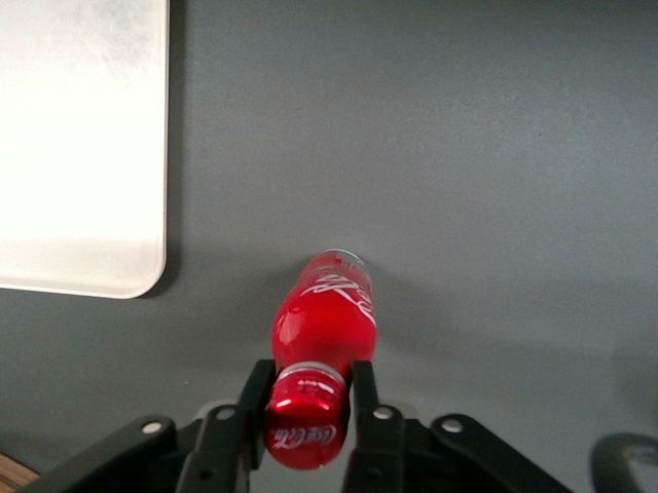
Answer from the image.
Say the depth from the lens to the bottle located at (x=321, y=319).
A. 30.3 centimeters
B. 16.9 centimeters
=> B. 16.9 centimeters
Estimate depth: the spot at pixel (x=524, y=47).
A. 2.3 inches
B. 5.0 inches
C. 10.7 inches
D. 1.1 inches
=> C. 10.7 inches
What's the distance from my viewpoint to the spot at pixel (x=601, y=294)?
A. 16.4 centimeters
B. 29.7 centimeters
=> B. 29.7 centimeters
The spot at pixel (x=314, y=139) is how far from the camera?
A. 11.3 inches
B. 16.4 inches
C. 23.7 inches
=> A. 11.3 inches
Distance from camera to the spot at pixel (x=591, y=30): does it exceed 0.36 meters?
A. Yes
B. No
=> B. No
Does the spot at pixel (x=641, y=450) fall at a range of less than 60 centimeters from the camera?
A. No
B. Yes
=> B. Yes
